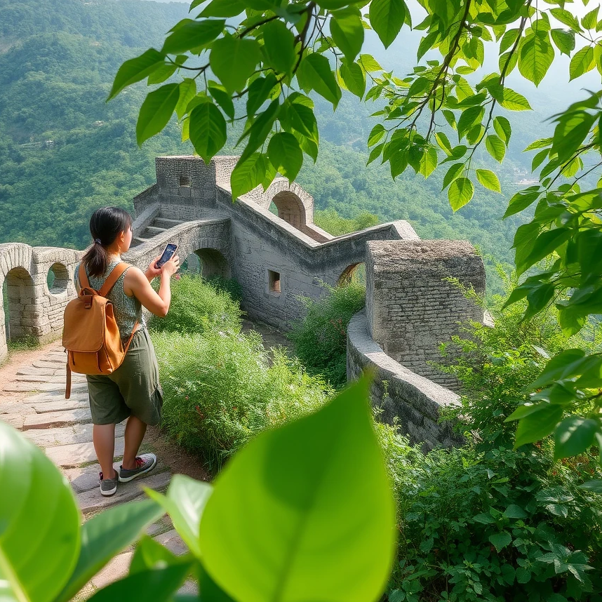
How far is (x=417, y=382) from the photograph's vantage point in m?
5.28

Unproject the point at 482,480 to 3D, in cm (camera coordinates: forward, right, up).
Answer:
(282, 91, -90)

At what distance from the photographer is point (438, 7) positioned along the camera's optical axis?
1654 mm

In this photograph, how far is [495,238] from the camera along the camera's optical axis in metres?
29.3

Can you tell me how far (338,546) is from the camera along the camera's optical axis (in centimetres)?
30

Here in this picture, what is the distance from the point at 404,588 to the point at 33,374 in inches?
247

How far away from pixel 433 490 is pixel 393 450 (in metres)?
0.51

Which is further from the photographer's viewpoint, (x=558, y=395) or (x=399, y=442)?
(x=399, y=442)

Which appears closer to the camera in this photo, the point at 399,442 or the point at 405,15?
the point at 405,15

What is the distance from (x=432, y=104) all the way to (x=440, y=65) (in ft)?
0.89

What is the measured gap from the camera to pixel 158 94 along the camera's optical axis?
1107 mm

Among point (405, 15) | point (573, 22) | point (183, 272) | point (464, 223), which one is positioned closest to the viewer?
point (405, 15)

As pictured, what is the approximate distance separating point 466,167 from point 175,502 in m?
2.32

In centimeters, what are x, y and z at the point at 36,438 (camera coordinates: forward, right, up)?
(483, -230, -119)

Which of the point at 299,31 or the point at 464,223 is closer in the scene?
the point at 299,31

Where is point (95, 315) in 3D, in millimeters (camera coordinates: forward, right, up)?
(3133, -1154, -81)

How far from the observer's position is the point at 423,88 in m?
2.42

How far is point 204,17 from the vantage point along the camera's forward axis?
1.03 m

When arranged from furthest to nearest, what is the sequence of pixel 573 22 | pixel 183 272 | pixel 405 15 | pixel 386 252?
pixel 183 272
pixel 386 252
pixel 573 22
pixel 405 15

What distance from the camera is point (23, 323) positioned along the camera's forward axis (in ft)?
29.3

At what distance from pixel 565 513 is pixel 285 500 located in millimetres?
2530

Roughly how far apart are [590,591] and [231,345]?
10.9 ft

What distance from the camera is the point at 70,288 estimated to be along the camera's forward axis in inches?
402
